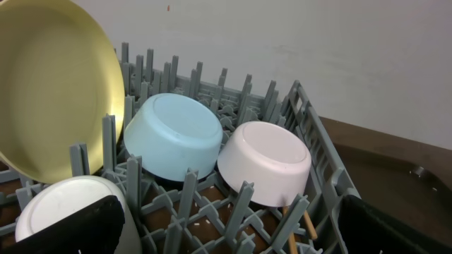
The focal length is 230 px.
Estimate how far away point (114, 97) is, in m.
0.31
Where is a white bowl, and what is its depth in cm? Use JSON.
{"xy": [264, 158], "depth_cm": 24.3}
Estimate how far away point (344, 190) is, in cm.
24.1
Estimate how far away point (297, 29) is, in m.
0.53
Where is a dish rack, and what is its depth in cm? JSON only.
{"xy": [332, 180], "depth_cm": 25.9}
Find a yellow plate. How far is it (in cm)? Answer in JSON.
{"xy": [61, 88], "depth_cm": 24.5}
